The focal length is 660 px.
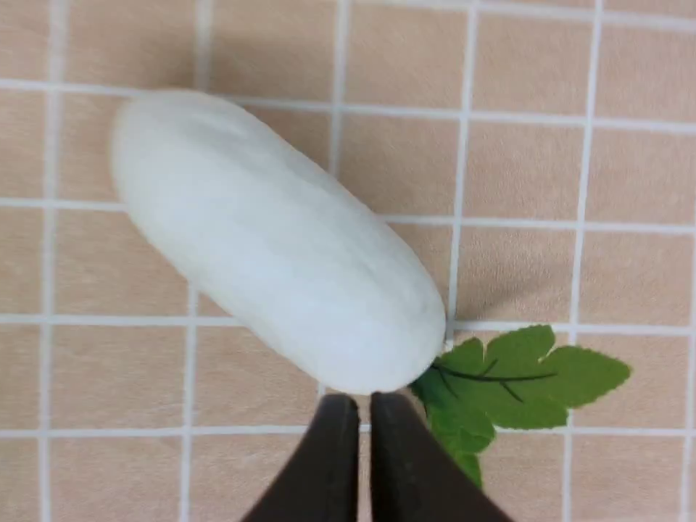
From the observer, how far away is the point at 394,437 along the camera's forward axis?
0.096 metres

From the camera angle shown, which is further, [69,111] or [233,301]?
[69,111]

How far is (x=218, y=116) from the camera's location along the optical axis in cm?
19.3

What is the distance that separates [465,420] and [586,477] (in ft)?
0.184

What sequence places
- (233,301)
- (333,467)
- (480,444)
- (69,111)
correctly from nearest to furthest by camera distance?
(333,467) < (233,301) < (69,111) < (480,444)

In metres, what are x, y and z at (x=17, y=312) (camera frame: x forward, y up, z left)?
(0.226, -0.018, 0.114)

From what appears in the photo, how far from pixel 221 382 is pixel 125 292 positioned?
4.7 centimetres

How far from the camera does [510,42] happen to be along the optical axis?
248mm

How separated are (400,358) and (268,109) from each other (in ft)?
0.333

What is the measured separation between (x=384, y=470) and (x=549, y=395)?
18.3 centimetres

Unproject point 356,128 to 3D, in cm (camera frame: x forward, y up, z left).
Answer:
(24.0, 4.8, -0.3)

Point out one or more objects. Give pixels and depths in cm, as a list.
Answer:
- radish (275, 240): 18.7 cm

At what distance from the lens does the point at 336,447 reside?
0.307ft

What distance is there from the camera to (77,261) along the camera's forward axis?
0.228 metres

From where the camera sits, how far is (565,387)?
0.257 m

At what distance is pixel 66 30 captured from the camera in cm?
22.4

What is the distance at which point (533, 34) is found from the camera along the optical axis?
0.249 m

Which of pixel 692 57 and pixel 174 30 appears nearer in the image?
pixel 174 30
